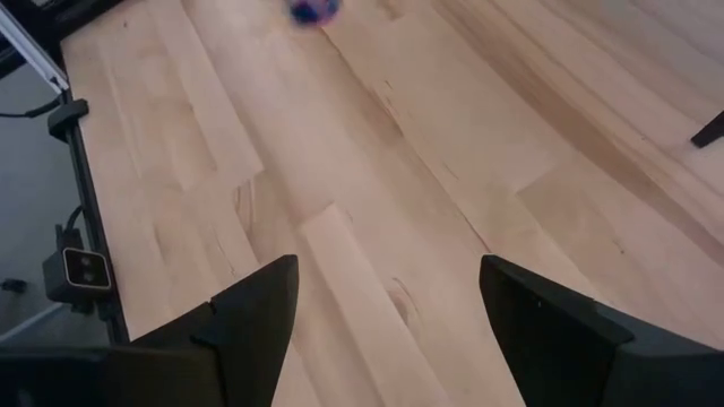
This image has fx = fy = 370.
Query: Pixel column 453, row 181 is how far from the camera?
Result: 33.9 centimetres
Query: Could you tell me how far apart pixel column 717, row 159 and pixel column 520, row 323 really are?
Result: 33.1 centimetres
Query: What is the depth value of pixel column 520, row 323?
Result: 8.6 centimetres
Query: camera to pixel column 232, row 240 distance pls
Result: 37.1 centimetres
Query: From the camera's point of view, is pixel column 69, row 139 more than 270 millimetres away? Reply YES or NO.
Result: YES
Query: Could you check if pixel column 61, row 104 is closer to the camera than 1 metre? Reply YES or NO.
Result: YES
